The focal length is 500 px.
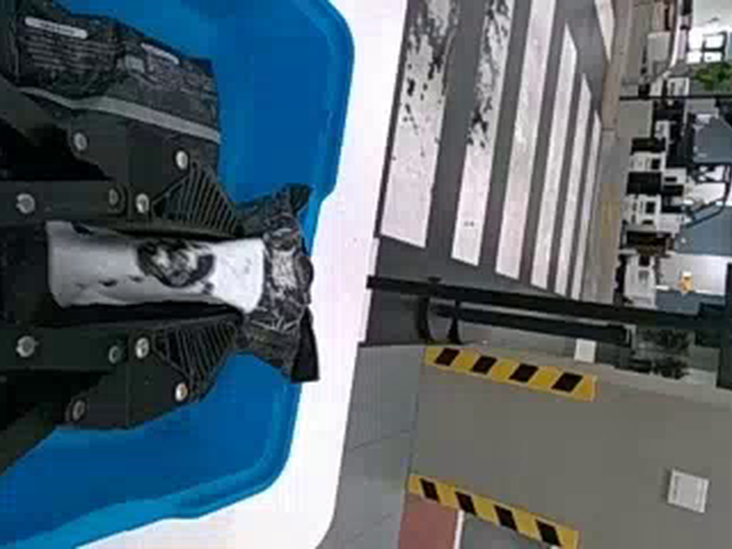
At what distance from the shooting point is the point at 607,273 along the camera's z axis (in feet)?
22.189

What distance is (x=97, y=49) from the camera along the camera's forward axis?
0.258 metres

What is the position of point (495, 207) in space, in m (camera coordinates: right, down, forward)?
(0.814, -0.426, 3.079)

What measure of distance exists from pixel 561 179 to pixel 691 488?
3.278 metres

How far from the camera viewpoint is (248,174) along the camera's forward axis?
363mm

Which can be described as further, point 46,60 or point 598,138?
point 598,138

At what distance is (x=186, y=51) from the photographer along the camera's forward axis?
12.98 inches

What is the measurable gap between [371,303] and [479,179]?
48.21 inches

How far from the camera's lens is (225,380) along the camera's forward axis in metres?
0.351

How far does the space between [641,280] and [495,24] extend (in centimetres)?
718.5

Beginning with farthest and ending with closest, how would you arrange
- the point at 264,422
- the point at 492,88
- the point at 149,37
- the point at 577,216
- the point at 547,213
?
the point at 577,216 → the point at 547,213 → the point at 492,88 → the point at 264,422 → the point at 149,37

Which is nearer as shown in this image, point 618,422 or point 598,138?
point 618,422

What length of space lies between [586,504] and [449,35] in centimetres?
214.4

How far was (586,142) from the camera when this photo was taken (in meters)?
5.312

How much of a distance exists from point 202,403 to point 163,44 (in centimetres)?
22.9

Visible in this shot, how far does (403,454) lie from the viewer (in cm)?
234.4

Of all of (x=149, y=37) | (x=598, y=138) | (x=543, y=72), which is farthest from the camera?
(x=598, y=138)

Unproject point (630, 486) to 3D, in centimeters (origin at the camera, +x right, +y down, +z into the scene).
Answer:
(104.5, 83.8, 189.2)

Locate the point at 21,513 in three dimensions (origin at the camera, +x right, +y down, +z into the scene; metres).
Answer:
(-0.161, 0.112, 0.243)

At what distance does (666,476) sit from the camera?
182.9 centimetres

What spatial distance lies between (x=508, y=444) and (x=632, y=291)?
7.509 m

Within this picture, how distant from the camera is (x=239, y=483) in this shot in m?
0.318

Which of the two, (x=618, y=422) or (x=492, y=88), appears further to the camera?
(x=492, y=88)
